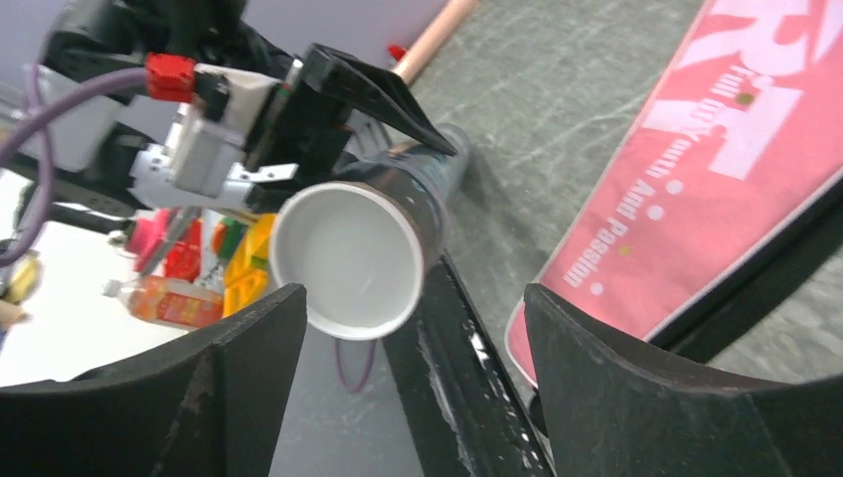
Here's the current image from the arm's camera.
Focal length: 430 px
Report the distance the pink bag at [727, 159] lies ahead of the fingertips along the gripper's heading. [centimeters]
about 17.2 cm

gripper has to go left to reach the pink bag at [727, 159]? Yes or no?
no

